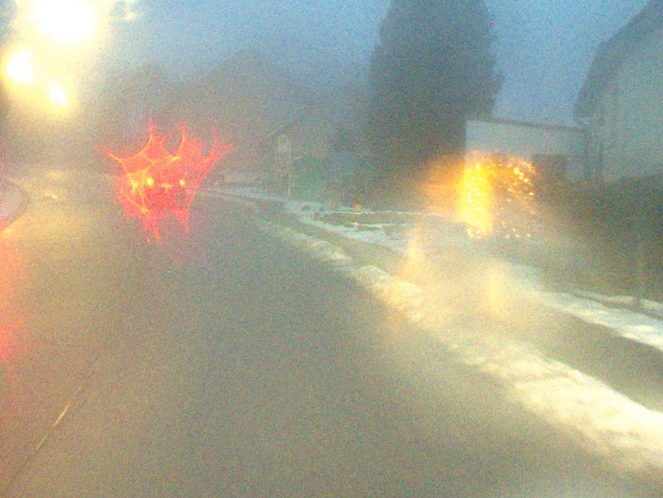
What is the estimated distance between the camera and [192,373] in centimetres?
890

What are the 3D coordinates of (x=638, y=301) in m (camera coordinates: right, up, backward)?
(3.84, -0.62, -13.99)

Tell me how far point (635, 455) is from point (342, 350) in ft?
13.7

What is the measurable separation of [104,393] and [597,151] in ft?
85.1

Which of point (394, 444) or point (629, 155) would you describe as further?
point (629, 155)

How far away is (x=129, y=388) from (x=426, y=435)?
2511 mm

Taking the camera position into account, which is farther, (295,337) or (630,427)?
(295,337)

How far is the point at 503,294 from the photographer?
50.6ft

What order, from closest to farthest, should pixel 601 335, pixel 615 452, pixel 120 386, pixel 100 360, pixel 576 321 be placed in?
pixel 615 452, pixel 120 386, pixel 100 360, pixel 601 335, pixel 576 321

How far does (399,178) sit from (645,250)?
26967mm

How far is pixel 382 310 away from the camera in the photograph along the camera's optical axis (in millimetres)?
13390

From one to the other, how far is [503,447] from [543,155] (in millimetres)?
27560

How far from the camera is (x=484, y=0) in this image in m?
39.1

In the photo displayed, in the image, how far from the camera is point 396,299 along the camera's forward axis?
557 inches

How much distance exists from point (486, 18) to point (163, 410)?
33.5 meters

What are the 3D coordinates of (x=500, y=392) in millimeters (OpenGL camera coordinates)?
(1271, -1022, -8439)

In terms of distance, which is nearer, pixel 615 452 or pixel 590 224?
pixel 615 452

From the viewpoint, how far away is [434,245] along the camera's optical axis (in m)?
23.1

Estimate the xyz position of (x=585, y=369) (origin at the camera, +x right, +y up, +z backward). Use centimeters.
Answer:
(198, -89, -876)

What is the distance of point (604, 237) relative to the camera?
1550cm

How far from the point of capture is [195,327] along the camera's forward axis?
452 inches

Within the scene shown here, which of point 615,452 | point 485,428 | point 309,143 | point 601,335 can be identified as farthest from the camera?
point 309,143

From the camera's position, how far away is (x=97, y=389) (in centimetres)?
816
